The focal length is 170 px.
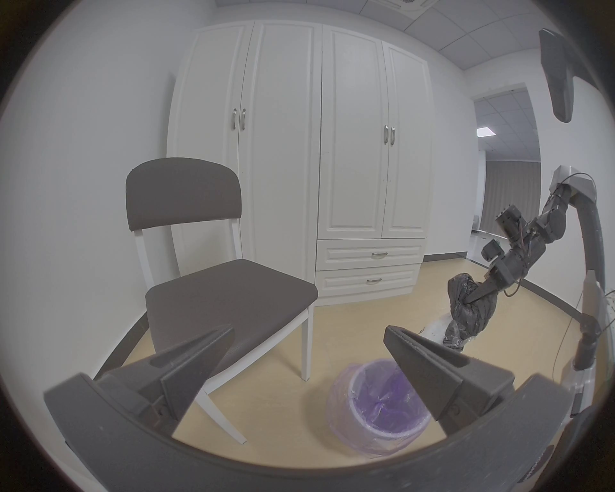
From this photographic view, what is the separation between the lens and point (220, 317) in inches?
11.72

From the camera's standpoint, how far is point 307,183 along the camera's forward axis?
0.79 m

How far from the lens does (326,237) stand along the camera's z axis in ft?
2.93

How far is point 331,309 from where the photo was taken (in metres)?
1.01

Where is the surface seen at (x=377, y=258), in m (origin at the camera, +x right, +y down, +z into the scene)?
(0.436, 0.070, 0.980)

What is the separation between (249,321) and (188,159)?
50.9 centimetres

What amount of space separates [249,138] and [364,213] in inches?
28.00

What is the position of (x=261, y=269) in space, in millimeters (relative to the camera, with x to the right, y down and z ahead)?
(-145, 73, 525)

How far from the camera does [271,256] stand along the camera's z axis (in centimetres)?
87.9

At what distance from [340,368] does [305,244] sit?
0.62 m

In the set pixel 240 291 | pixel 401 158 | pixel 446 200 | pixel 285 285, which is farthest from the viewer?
pixel 446 200

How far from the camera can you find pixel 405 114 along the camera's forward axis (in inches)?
28.89

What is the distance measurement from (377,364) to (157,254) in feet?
4.17

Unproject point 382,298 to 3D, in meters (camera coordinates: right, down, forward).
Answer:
(0.547, 0.373, 1.105)

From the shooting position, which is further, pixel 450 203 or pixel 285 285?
pixel 450 203

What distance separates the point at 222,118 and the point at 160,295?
0.80 meters

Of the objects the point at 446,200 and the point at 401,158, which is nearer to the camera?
the point at 401,158

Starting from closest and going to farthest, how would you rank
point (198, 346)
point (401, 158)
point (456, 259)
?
point (198, 346)
point (401, 158)
point (456, 259)

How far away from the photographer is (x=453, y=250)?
1.78m

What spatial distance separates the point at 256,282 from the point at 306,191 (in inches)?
21.18

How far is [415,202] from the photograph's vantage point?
916 mm

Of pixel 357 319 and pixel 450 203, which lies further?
pixel 450 203

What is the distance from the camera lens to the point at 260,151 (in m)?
0.71
